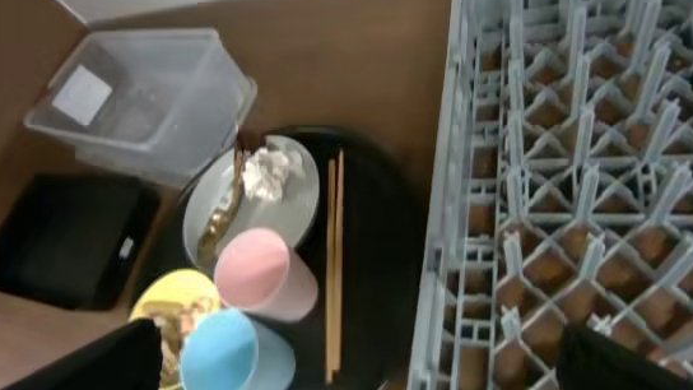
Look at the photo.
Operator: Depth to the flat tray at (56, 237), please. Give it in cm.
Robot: 64.5 cm
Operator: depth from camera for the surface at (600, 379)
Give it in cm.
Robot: 7.7 cm
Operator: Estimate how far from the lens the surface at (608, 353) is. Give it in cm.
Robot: 7.6 cm
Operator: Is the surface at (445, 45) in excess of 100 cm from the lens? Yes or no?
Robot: No
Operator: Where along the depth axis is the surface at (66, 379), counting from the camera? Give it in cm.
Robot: 6.7 cm
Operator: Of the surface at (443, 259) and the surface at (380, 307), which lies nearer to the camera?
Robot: The surface at (443, 259)
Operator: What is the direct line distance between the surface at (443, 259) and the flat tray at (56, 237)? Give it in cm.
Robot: 61.8 cm
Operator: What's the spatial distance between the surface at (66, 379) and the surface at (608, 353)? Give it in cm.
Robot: 9.4 cm
